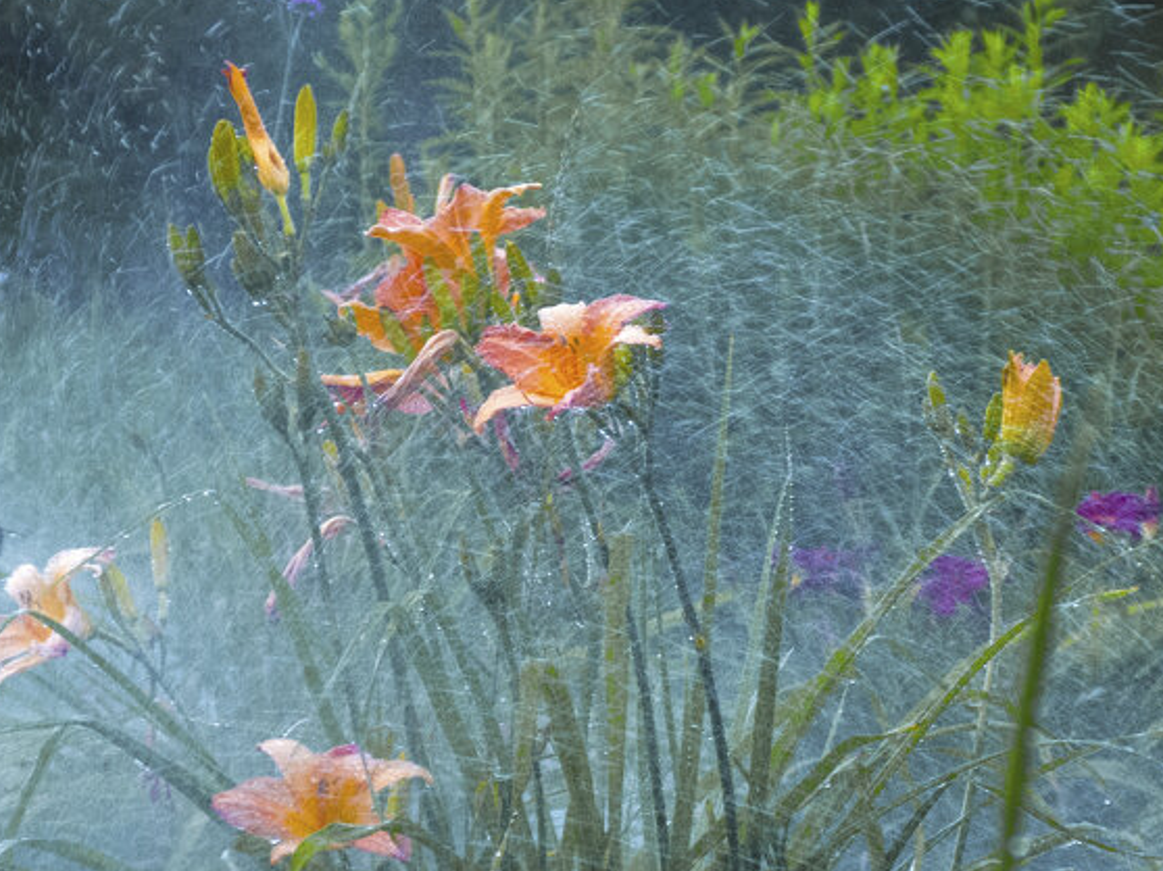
how long is the orange daylily flower near x=317, y=797 actually, not in the image
Report lengths in metres. Round it. Number only.
=> 0.1
